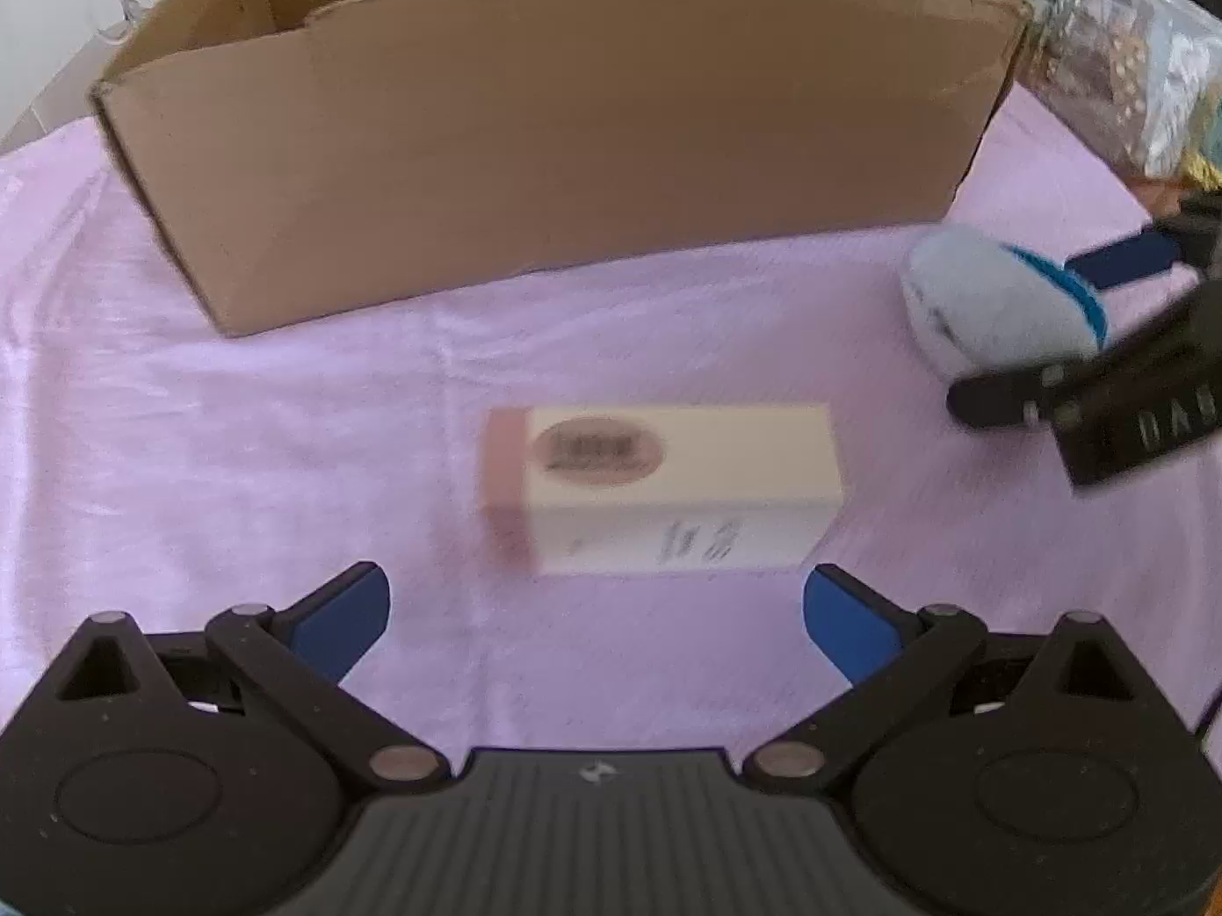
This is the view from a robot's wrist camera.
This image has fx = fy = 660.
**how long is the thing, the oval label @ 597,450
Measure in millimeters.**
27 mm.

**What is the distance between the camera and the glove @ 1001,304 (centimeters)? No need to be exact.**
17 cm.

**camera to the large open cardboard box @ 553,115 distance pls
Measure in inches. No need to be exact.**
6 in.

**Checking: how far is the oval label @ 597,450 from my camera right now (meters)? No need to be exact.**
0.13 m.

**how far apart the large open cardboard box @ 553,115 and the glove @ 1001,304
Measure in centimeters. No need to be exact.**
14 cm.

